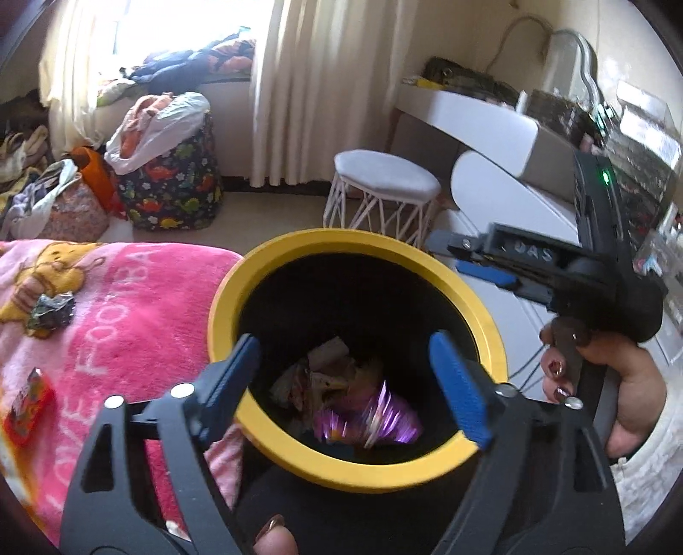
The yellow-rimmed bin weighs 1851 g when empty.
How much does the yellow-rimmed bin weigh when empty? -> The yellow-rimmed bin weighs 1851 g when empty.
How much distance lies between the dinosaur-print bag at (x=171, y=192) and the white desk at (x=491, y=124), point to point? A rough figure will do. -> 114 cm
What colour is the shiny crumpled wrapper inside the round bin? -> Purple
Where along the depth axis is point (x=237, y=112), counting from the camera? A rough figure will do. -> 105 cm
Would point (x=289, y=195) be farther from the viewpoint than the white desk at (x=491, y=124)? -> yes
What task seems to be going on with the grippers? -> Putting wrappers in a bin
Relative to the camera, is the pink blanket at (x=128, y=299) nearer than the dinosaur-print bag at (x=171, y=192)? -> yes
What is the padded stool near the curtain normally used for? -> It is normally used for sitting on.
